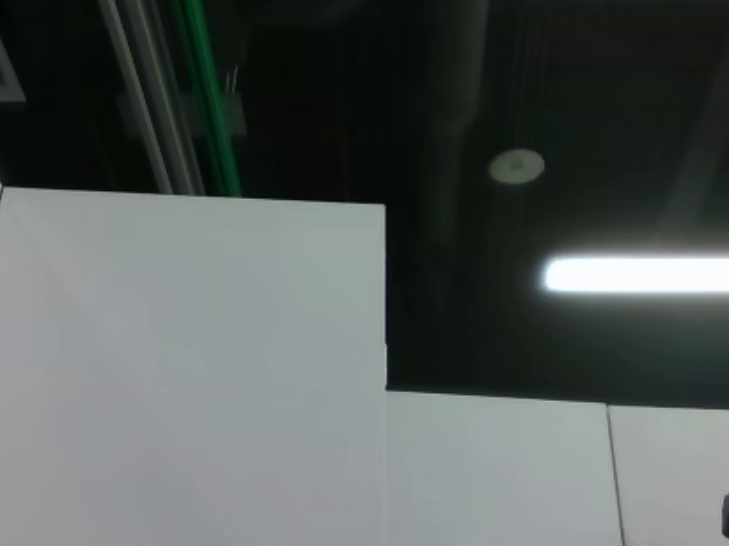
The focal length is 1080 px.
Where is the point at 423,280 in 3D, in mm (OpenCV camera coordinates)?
(243, 33, 4525)

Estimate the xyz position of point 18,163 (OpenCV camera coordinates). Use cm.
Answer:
(-122.6, -38.7, 376.3)

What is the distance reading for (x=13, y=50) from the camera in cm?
321.4

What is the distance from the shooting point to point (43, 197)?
42.75 inches

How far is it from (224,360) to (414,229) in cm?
326.7

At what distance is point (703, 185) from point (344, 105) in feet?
4.881

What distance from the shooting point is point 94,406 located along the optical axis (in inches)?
37.73

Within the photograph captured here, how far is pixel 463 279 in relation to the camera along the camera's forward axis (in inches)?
185.13

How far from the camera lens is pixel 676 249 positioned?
461.7 cm

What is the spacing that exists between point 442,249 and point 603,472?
8.846 ft

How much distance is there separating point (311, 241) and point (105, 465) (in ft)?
1.008

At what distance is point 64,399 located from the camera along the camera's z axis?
0.959 m

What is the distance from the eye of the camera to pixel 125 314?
1.018 meters

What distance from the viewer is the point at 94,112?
341.6 centimetres

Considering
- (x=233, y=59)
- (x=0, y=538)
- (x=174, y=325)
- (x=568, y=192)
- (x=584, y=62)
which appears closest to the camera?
(x=0, y=538)

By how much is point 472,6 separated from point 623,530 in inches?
72.08

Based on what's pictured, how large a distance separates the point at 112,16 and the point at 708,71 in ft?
6.541

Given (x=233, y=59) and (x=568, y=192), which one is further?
(x=568, y=192)

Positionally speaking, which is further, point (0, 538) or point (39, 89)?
point (39, 89)

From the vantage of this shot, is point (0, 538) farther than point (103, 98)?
No

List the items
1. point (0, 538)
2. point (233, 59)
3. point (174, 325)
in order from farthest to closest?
point (233, 59), point (174, 325), point (0, 538)

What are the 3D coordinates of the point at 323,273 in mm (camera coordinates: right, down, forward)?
(-40, 1, 1070)

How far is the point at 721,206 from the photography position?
4.331m
